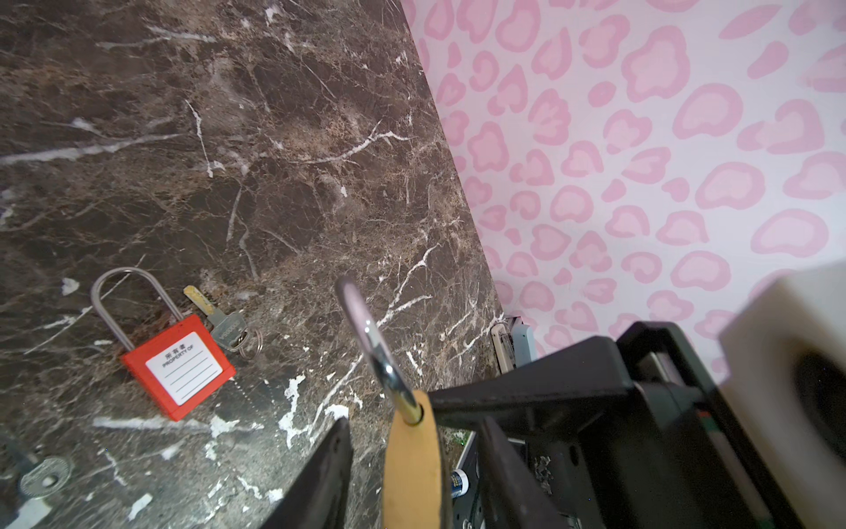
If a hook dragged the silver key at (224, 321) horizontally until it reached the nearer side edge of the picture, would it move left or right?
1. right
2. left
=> 2.
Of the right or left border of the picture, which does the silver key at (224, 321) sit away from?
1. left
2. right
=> 2.
